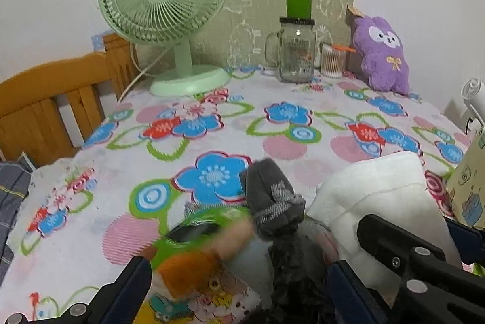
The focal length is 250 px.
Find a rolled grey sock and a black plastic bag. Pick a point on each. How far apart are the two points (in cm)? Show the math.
Rolled grey sock: at (272, 201), depth ≈ 17.6 cm
Black plastic bag: at (292, 314), depth ≈ 11.9 cm
Offset across the image ≈ 5.9 cm
Depth offset = 17.6 − 11.9 = 5.7 cm
Straight-line distance = √(offset across the image² + depth offset²) = √(5.9² + 5.7²) = 8.2 cm
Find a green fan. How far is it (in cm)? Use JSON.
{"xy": [171, 22], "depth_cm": 32.2}
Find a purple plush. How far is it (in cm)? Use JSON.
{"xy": [383, 55], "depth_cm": 42.9}
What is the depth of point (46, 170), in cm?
46.3
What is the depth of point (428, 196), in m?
0.111
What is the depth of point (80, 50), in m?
0.491
